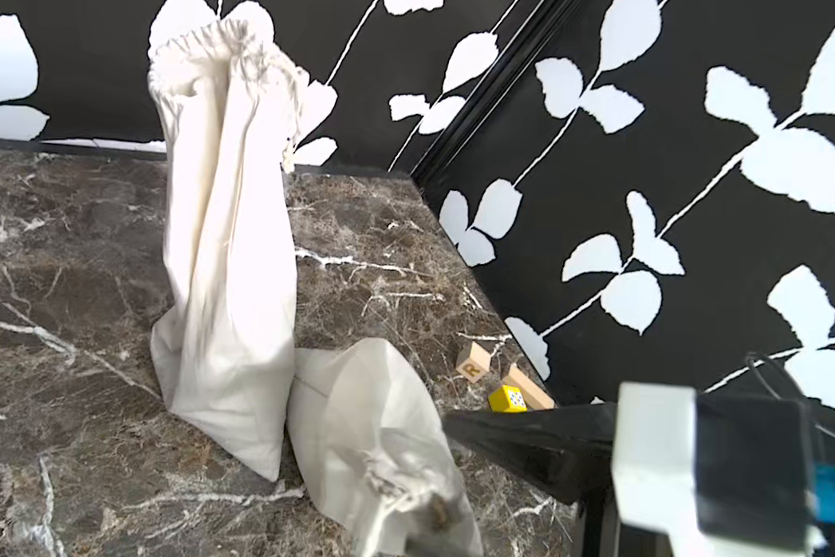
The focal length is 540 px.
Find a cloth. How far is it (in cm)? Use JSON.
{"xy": [227, 88], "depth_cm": 31.4}
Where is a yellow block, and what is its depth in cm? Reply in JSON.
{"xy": [504, 397], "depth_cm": 65.7}
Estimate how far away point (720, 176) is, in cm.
66.3
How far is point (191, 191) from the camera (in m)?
0.32
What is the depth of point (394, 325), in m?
0.67
